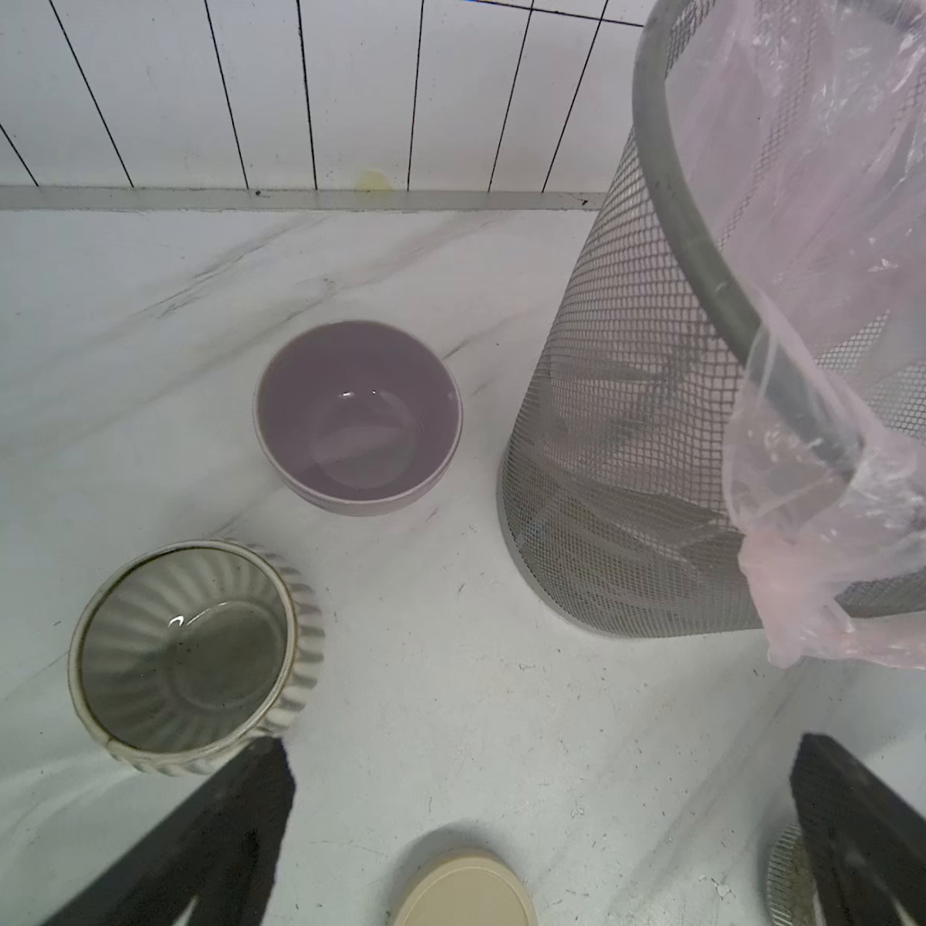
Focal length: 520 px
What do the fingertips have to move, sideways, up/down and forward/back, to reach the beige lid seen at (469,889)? Left: 3.1 cm, down: 21.9 cm, forward: 8.6 cm
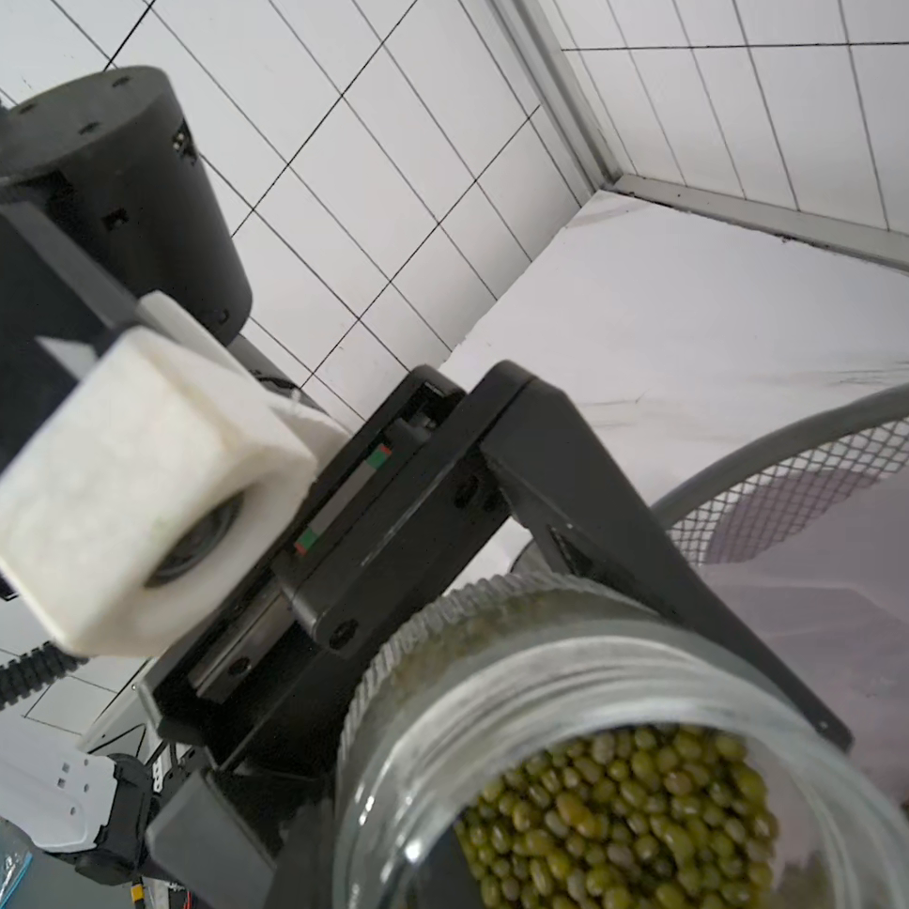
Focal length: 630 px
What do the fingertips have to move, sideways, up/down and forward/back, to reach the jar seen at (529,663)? Right: 2.1 cm, up: 2.9 cm, forward: 0.4 cm
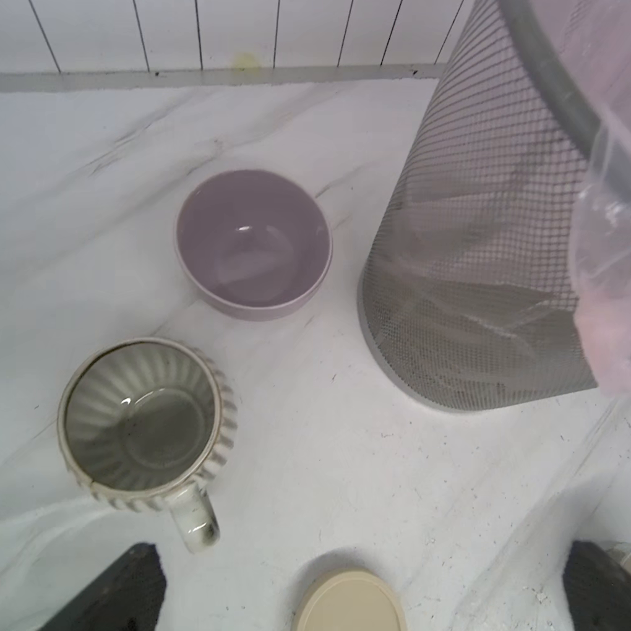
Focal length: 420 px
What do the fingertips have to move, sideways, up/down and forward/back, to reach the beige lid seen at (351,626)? Left: 0.1 cm, down: 21.4 cm, forward: 10.6 cm
